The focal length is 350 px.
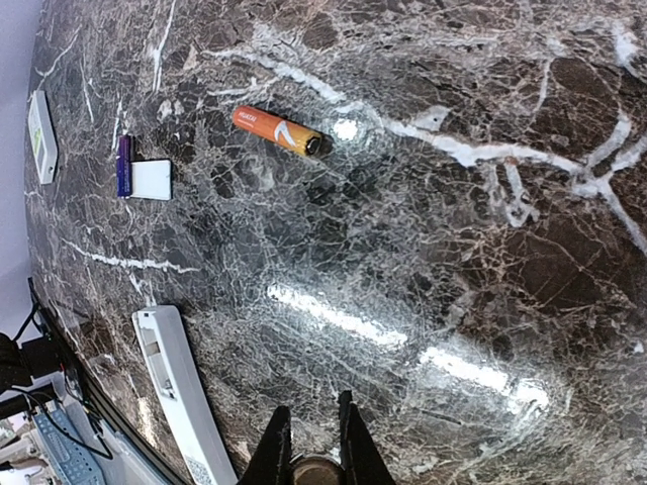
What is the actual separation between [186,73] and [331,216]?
121 mm

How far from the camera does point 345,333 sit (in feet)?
0.466

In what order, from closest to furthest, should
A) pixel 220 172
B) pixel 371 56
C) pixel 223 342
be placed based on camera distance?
pixel 371 56 → pixel 220 172 → pixel 223 342

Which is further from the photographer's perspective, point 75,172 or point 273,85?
point 75,172

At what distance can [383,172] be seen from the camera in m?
0.121

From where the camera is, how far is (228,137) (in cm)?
15.9

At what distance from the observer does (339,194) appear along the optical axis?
5.22 inches

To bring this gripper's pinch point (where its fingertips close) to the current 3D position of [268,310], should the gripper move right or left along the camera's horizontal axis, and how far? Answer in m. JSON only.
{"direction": "left", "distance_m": 0.022}

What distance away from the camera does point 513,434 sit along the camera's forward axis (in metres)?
0.106

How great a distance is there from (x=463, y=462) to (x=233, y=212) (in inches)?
6.21

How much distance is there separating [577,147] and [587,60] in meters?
0.029

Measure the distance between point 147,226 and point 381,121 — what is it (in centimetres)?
17.0

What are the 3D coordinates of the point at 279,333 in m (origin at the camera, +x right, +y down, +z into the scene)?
(-0.017, 0.044, 0.162)

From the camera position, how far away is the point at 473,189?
10.5cm

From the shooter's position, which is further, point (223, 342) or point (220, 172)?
point (223, 342)

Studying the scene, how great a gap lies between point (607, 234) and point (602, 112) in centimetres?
3.8

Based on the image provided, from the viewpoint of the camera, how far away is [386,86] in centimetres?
11.4

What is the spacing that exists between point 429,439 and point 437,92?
0.137m

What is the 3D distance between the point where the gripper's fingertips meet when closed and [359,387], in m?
0.054

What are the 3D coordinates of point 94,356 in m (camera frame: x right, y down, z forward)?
(-0.264, 0.136, 0.344)

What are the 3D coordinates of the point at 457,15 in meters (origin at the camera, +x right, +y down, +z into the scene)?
(0.049, -0.078, 0.094)

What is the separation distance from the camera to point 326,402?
155 millimetres

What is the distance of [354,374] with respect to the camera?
0.143m

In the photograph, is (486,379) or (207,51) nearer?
(486,379)

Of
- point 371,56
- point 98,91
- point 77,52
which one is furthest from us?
point 77,52

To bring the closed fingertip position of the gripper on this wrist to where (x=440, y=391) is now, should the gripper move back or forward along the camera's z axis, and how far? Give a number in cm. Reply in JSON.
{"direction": "forward", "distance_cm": 2.9}

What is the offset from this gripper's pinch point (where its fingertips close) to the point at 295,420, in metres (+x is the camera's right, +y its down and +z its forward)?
(-0.010, 0.043, 0.075)
